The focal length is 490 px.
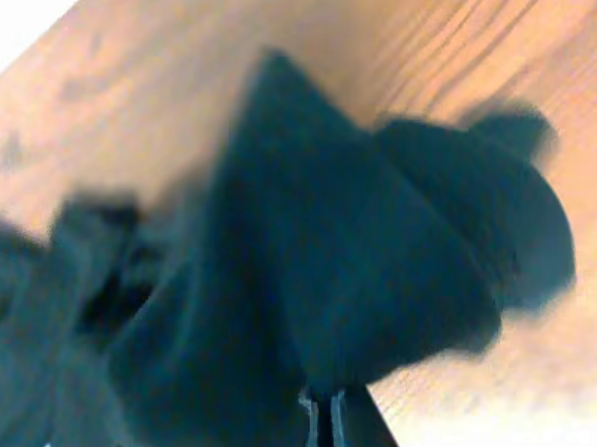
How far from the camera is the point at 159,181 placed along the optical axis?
39.6 centimetres

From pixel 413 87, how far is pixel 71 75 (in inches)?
11.55

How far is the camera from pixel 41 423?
358 mm

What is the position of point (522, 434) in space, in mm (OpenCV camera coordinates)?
(150, 140, 313)

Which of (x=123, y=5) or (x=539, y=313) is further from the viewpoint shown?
(x=123, y=5)

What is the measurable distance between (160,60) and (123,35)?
4.5 cm

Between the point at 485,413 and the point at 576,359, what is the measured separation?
0.07m

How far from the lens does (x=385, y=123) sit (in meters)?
0.36

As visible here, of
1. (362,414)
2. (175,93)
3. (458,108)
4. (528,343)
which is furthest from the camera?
(175,93)

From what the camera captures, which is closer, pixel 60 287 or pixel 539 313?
pixel 539 313

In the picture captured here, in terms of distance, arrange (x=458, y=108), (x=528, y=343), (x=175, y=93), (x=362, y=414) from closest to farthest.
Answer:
(x=362, y=414) < (x=528, y=343) < (x=458, y=108) < (x=175, y=93)

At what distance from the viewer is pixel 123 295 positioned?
0.36m

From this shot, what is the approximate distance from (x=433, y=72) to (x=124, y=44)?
26.2cm

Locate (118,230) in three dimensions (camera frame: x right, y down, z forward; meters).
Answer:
(-0.139, 0.006, 0.384)

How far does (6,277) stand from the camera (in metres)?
0.40

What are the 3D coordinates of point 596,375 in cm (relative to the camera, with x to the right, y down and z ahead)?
(19.8, 10.2, 31.1)

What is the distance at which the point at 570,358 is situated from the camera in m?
0.32

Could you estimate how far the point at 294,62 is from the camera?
0.39 meters

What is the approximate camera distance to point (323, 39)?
392 mm

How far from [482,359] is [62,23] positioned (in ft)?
1.47

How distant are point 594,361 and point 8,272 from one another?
0.44 metres

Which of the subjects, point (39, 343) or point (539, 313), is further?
point (39, 343)

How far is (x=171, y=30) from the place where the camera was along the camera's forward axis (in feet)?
1.38
